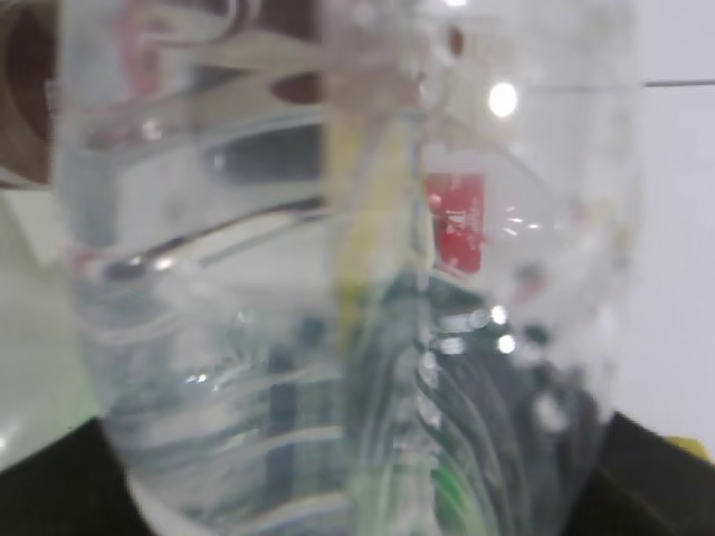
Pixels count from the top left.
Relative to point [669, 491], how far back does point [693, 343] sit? 26.7 cm.
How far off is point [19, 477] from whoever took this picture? 6.6 cm.
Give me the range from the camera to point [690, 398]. 32.6 cm.
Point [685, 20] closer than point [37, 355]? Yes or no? No.
